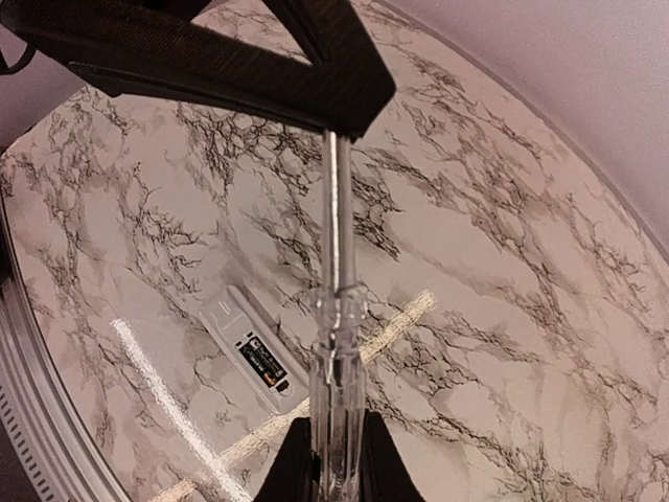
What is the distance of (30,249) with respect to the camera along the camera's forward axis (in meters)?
0.372

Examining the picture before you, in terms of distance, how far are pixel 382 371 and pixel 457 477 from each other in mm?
136

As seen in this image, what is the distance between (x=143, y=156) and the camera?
1.370ft

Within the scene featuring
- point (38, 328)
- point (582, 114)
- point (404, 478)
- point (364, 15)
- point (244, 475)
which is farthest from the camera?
point (364, 15)

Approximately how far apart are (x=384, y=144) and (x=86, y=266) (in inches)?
15.25

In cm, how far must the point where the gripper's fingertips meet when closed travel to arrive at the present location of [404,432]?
25.5

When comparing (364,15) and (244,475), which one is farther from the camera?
(364,15)

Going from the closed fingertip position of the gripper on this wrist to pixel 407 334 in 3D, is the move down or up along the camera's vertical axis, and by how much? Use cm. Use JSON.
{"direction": "down", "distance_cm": 3.2}

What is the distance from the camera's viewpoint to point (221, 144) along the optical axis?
0.420 m

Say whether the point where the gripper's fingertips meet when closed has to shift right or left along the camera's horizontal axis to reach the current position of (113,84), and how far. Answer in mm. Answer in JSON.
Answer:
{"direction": "left", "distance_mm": 61}

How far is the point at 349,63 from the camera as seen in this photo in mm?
67

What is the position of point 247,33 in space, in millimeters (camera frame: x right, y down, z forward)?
(-127, -344, 501)

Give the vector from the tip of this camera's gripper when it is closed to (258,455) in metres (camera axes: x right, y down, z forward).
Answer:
(-0.066, 0.144, 0.204)

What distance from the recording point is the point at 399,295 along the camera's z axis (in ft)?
1.158

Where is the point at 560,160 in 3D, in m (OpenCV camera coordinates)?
(0.324, -0.121, 0.415)

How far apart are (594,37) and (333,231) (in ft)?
1.605

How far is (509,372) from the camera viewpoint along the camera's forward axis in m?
0.323

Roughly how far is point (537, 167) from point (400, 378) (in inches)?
12.60

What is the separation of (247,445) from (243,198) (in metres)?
0.259

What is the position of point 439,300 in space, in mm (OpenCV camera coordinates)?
(115, 53, 351)

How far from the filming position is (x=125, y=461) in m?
0.289

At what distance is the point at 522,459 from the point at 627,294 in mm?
251

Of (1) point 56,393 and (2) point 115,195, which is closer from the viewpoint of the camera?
(1) point 56,393

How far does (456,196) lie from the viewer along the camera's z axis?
1.289ft

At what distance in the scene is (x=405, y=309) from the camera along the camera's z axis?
1.142 feet

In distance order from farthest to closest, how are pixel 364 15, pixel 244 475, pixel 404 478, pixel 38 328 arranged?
pixel 364 15 → pixel 38 328 → pixel 244 475 → pixel 404 478

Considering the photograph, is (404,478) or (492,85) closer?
(404,478)
